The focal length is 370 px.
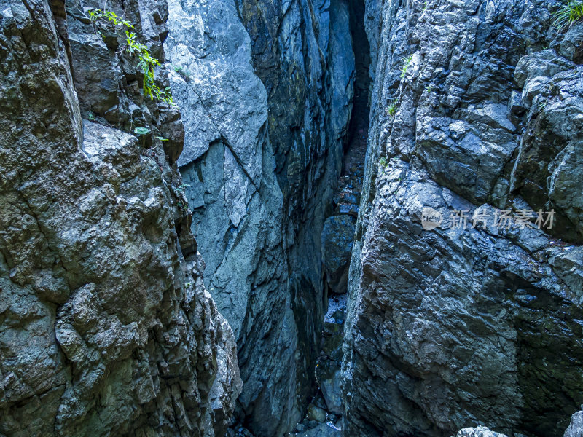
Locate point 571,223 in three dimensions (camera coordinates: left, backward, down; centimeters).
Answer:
(-344, -460, 7)

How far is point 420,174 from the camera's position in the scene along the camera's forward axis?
5.81m

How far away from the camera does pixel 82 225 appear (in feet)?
8.92

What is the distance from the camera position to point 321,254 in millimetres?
13570

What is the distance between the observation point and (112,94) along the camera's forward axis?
10.7ft

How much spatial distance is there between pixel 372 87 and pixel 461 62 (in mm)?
9382

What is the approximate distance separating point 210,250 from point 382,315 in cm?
444

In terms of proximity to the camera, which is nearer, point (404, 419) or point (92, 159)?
point (92, 159)

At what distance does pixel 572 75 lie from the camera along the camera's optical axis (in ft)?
14.6

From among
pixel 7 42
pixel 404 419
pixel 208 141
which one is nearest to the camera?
pixel 7 42

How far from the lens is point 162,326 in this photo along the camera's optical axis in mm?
3641

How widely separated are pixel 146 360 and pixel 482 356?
4.51 metres

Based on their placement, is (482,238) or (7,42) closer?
(7,42)

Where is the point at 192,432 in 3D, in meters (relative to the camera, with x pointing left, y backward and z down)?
(1.10, -4.14, 2.36)

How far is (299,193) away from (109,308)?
29.8 feet

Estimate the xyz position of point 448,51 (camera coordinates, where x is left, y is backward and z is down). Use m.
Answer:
(-2.31, -5.52, -2.46)

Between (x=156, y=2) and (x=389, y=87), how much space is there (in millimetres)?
4254

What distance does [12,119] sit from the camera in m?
2.28

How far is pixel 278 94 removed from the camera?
35.4 ft

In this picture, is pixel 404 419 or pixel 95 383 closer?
pixel 95 383

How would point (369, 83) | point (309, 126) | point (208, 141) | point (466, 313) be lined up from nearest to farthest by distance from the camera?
point (466, 313)
point (208, 141)
point (309, 126)
point (369, 83)

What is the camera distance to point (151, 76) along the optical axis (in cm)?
402

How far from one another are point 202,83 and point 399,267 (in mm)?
6467
